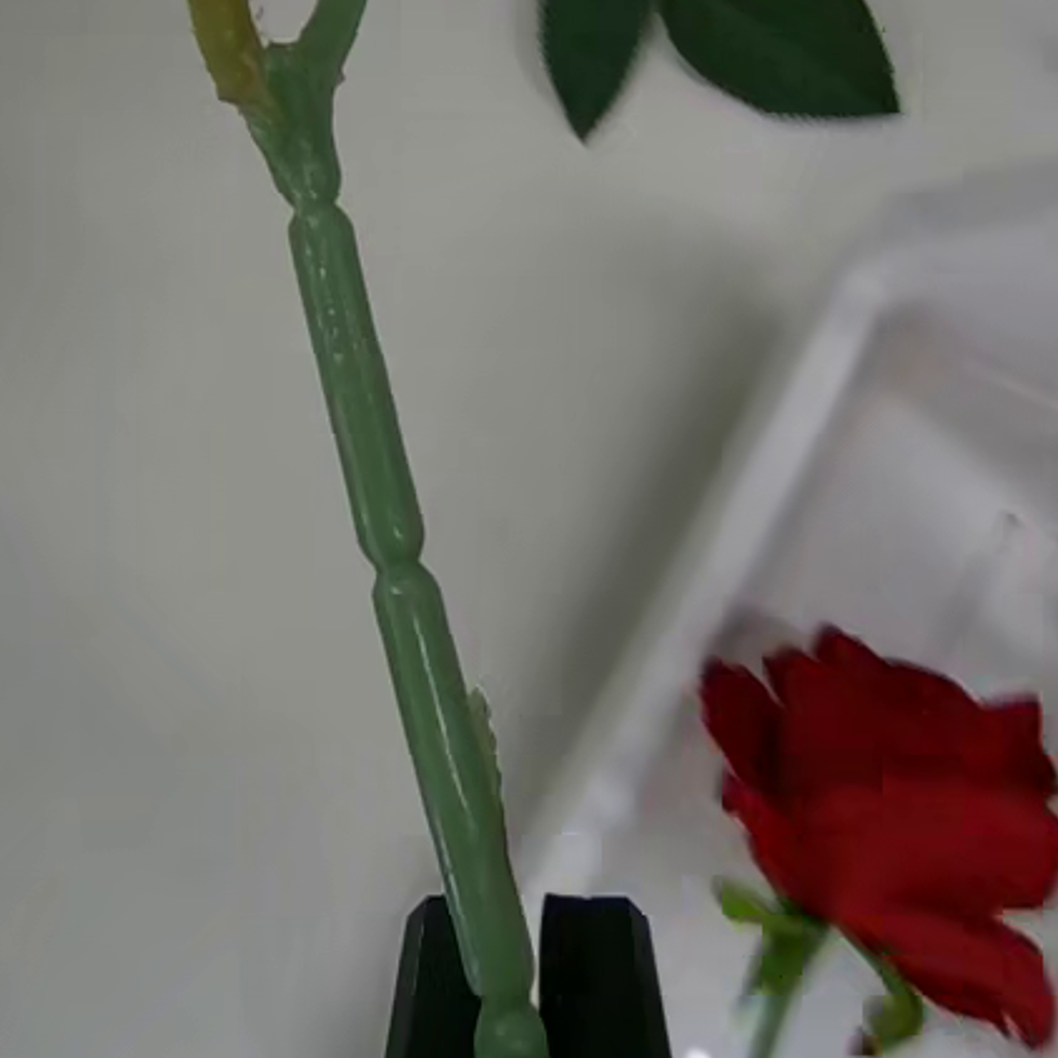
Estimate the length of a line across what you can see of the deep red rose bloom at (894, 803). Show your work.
True size ~ 6.4 cm
Endpoints: (850, 935), (938, 676)
Size in pixels = sqrt((938 - 850)**2 + (935 - 676)**2) = 274 px
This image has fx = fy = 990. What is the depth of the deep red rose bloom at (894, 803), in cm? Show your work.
Depth = focal length * true size / size in pixels = 990 * 6.4 / 274 = 23.1 cm
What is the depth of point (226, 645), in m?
0.31
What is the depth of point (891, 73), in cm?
26.8
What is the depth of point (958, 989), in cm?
22.0
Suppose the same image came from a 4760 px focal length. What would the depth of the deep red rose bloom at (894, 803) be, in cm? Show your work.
Depth = focal length * true size / size in pixels = 4760 * 6.4 / 274 = 111.2 cm
